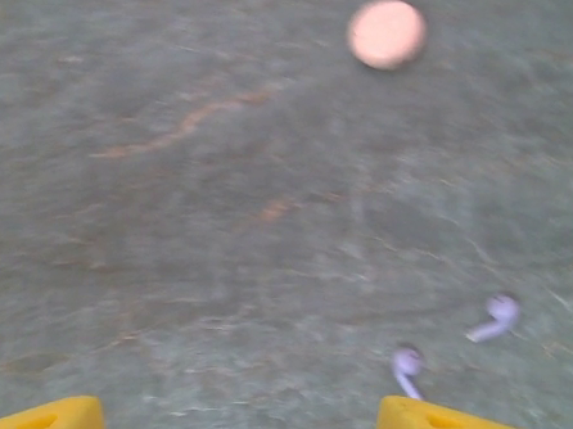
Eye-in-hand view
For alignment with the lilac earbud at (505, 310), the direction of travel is right.
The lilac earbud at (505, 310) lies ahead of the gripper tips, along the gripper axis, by 17.2 centimeters.
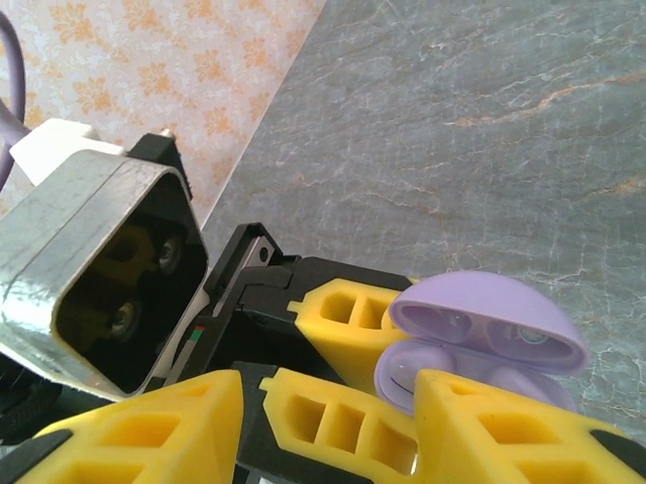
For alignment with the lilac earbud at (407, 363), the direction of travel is right.
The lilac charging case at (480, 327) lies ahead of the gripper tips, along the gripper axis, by 1.1 centimeters.
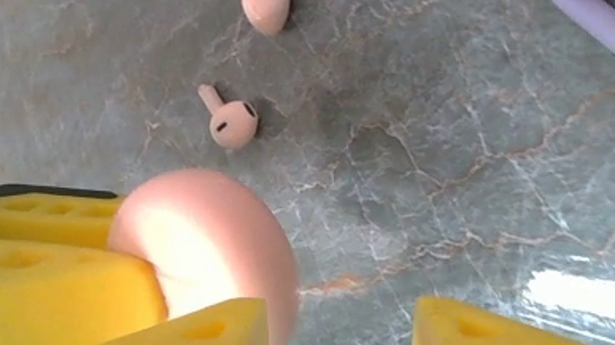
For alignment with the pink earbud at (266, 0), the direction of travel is left.
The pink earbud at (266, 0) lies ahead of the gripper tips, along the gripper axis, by 10.2 centimeters.
